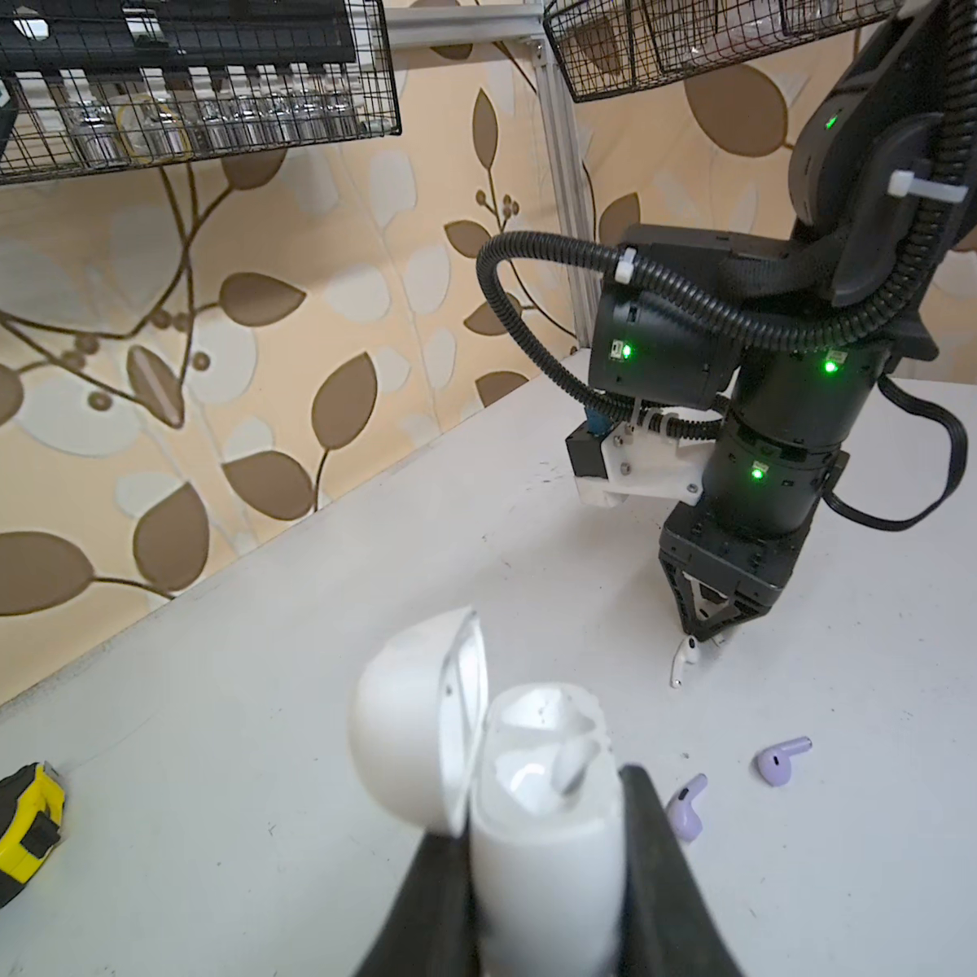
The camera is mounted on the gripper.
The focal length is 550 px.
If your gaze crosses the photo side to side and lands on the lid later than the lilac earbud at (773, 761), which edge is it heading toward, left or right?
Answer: left
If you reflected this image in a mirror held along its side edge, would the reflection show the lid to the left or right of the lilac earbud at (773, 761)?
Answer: right
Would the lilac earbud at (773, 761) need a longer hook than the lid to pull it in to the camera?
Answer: yes
